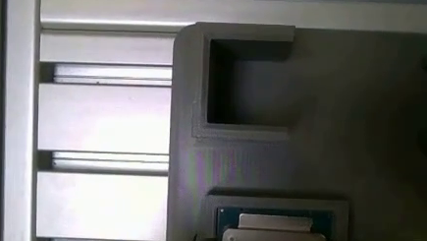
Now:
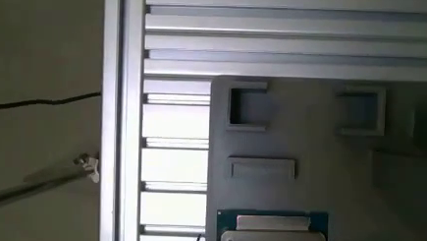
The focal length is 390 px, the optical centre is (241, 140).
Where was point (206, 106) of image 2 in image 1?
[165, 88]
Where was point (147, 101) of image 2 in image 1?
[51, 79]
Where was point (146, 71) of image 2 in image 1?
[46, 18]
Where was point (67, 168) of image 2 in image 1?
hidden
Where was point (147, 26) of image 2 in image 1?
out of view
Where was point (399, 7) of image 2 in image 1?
out of view
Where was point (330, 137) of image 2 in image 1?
[412, 148]
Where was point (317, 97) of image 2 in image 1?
[387, 69]
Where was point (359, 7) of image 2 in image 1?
out of view
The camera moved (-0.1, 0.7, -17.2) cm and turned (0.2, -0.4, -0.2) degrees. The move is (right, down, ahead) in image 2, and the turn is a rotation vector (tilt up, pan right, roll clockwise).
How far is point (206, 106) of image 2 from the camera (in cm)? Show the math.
In image 1: (165, 88)
Lens distortion: small
Without the rotation = (165, 88) rotated by (-0.2, 0.4, 0.2) degrees = (168, 89)
Disparity in x = 168 − 206 = -38 px
Pixels from centre = 168 − 241 = -73 px
Depth = (focal length × move right − pixels from centre × move ahead) ÷ disparity = (390 × (-0.1) − (-73) × (-17.2)) ÷ (-38) = (-39 − 1255.6) ÷ (-38) = -1294.6 ÷ (-38) = 34.1 cm
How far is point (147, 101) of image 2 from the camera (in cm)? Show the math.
In image 1: (51, 79)
Lens distortion: small
Without the rotation = (51, 79) rotated by (-0.2, 0.4, 0.2) degrees = (55, 80)
Disparity in x = 55 − 147 = -92 px
Pixels from centre = 55 − 241 = -186 px
Depth = (focal length × move right − pixels from centre × move ahead) ÷ disparity = (390 × (-0.1) − (-186) × (-17.2)) ÷ (-92) = (-39 − 3199.2) ÷ (-92) = -3238.2 ÷ (-92) = 35.2 cm
